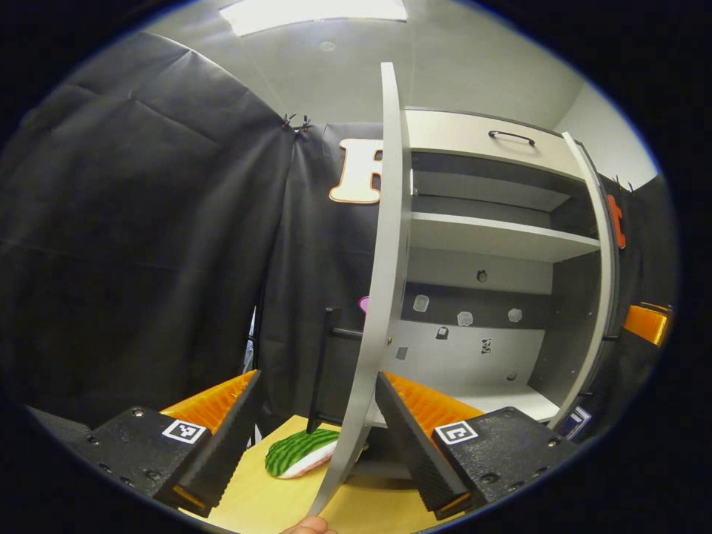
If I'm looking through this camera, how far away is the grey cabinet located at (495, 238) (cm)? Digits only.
44.4
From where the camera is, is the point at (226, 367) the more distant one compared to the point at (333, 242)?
No.
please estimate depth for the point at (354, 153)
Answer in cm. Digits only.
78.7
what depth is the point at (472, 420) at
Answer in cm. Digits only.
7.0
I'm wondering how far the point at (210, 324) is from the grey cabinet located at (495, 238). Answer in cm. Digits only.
67.6
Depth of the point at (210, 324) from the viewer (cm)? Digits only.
46.4
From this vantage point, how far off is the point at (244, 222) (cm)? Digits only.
57.3
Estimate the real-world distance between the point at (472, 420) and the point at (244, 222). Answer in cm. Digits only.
64.5
